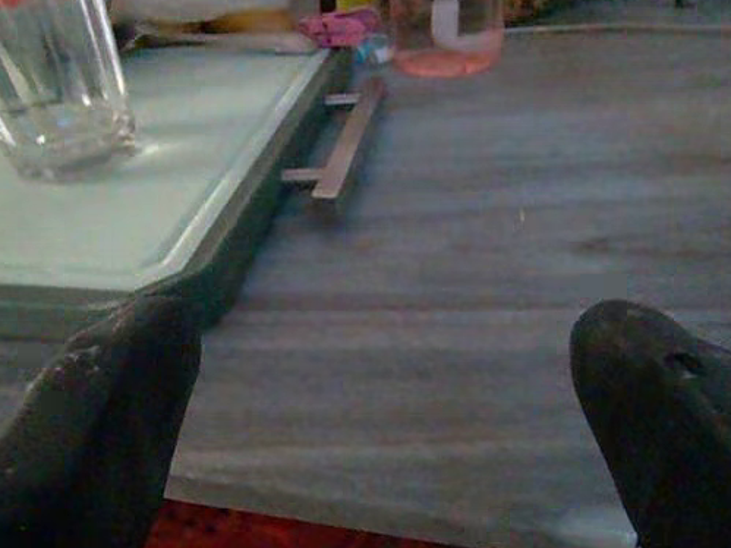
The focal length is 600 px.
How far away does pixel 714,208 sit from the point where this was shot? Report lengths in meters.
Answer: 0.223
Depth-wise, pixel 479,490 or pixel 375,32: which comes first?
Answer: pixel 479,490
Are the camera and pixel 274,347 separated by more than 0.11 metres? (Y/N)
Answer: Y.
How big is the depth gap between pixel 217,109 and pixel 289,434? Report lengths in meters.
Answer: 0.137
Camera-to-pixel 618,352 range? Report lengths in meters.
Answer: 0.087
